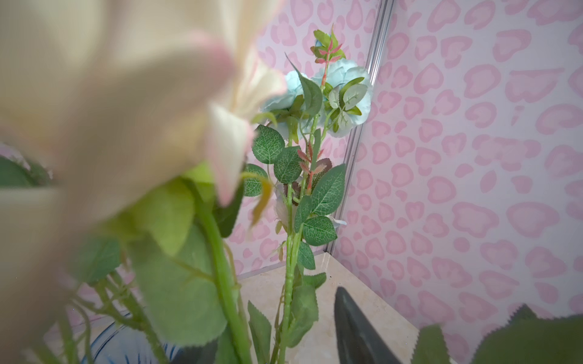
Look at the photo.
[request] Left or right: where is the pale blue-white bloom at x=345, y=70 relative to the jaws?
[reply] Right
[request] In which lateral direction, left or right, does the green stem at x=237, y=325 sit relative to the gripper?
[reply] Left
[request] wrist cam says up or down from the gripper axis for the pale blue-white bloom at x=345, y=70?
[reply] Up
